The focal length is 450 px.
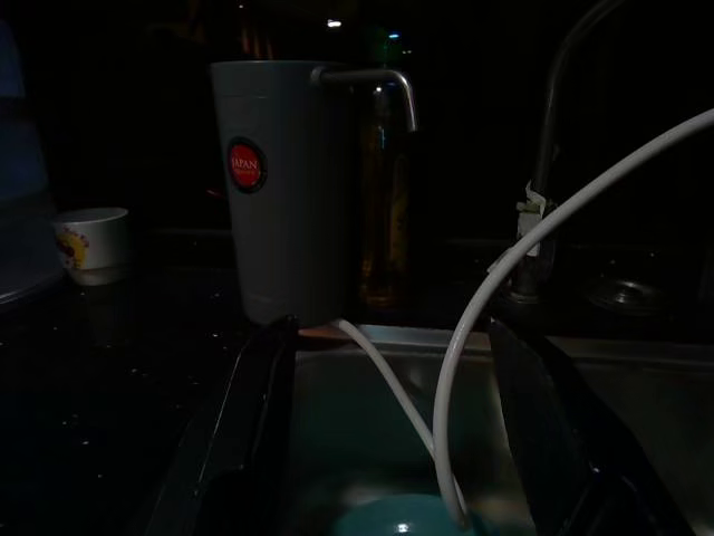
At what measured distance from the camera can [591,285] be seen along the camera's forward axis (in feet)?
1.551

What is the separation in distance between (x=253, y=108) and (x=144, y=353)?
0.229m

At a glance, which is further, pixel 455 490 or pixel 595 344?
pixel 595 344

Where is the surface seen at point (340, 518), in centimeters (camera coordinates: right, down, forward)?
(-1.4, 25.2, 43.3)

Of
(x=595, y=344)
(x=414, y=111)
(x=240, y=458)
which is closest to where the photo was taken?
(x=240, y=458)

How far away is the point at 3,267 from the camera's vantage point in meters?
0.469

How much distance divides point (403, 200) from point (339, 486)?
0.956ft

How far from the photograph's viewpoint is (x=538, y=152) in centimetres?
42.8

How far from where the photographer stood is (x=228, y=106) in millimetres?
372

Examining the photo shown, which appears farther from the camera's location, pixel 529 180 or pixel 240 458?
pixel 529 180

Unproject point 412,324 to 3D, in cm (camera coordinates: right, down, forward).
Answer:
(5.7, 6.4, 45.0)

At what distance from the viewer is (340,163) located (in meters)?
0.396

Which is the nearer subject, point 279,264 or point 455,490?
point 455,490

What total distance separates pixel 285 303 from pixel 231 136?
0.514 feet

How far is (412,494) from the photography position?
433mm

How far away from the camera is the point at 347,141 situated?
0.394 metres

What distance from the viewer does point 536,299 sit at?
459mm

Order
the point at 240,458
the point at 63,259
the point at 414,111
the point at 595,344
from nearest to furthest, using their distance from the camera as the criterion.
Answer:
the point at 240,458, the point at 414,111, the point at 595,344, the point at 63,259

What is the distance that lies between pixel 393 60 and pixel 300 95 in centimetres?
11.6

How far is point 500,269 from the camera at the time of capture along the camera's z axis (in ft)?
1.116

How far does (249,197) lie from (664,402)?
1.328ft

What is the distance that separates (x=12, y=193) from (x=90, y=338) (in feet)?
0.631

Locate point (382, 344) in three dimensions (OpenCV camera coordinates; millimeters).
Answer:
(26, 84, 447)
